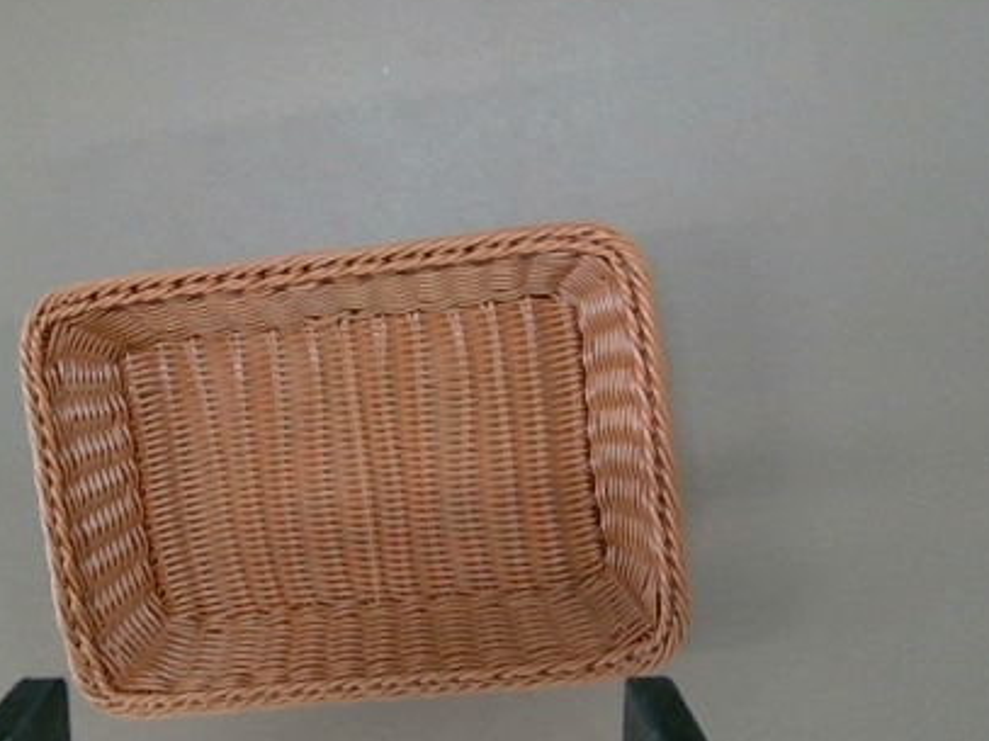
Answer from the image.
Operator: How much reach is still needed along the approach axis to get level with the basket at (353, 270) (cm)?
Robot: approximately 32.7 centimetres
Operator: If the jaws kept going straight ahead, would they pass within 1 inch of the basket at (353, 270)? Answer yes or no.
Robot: no
